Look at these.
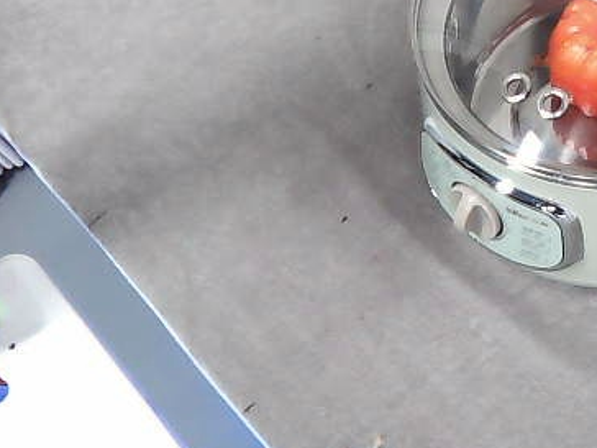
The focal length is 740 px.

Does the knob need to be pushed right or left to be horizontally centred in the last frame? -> Left.
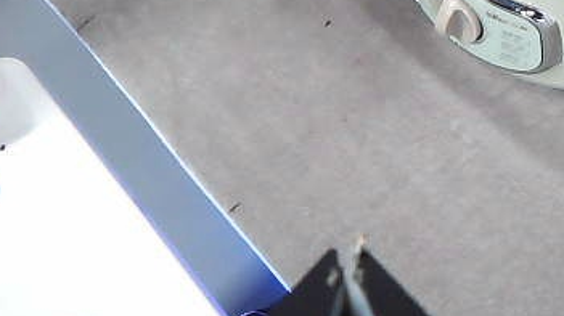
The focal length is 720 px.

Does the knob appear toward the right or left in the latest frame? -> Right.
